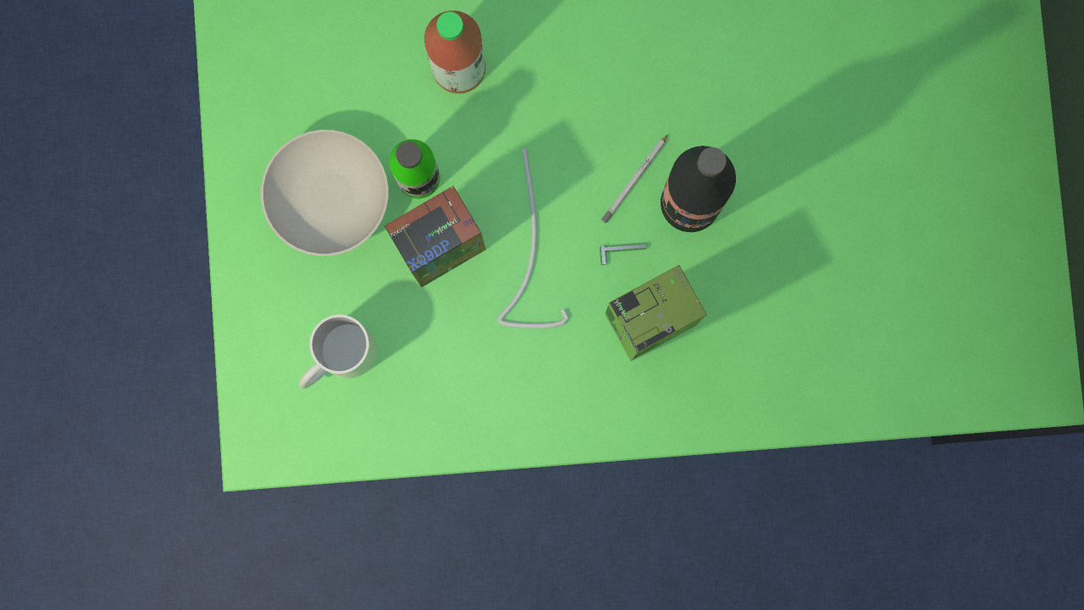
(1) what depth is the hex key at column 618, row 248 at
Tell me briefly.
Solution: About 2.24 m.
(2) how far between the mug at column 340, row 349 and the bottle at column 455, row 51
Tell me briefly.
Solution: Around 0.41 m, point to point.
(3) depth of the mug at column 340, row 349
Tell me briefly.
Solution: 2.24 m, roughly.
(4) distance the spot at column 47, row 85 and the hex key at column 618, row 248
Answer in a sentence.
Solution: It comes to 1.39 m.
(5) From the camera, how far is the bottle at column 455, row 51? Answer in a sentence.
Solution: It's about 2.10 m away.
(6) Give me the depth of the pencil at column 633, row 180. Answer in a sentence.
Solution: The depth is 2.25 m.
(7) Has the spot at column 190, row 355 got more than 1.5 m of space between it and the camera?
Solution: Yes.
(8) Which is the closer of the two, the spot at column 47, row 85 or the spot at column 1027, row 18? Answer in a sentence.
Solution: The spot at column 1027, row 18 is closer.
